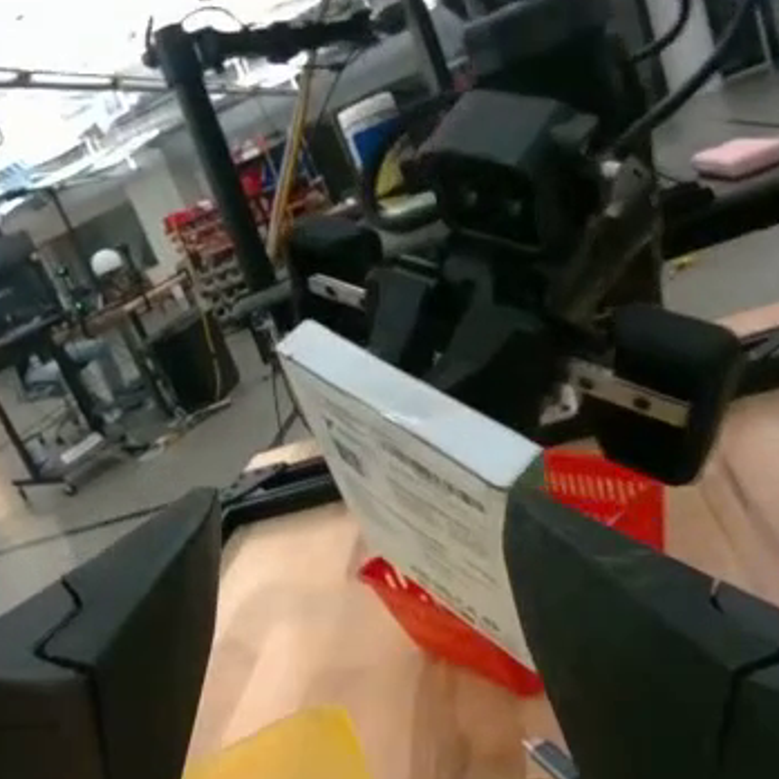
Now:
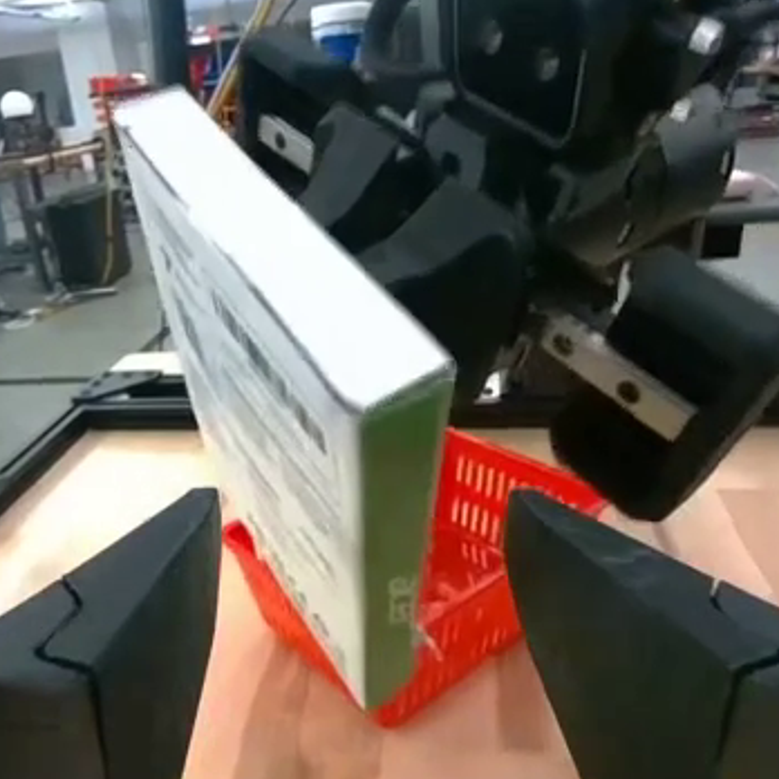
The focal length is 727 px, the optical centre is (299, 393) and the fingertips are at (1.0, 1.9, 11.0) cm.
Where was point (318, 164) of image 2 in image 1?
[374, 311]
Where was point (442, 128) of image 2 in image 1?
[454, 263]
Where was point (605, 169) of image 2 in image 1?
[572, 257]
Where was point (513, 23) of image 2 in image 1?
[481, 186]
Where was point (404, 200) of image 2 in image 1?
[444, 317]
